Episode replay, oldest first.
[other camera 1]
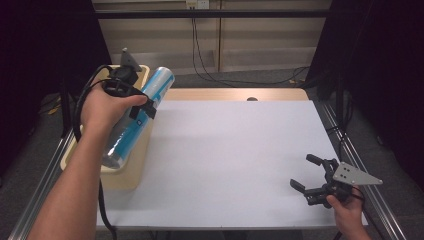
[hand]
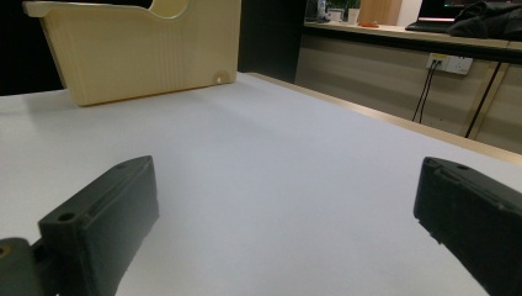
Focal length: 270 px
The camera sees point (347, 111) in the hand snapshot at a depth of 482 mm.
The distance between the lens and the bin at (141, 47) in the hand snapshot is 460 mm.
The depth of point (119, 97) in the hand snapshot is 478 mm.
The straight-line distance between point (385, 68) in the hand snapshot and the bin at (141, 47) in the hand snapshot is 1451 mm.
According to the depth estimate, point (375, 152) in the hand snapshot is 350 mm from the camera.
